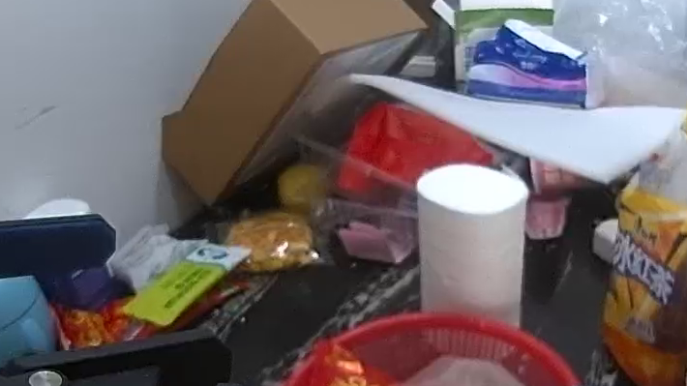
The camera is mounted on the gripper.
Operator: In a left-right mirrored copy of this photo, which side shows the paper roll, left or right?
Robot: left
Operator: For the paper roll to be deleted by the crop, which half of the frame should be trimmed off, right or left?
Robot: right
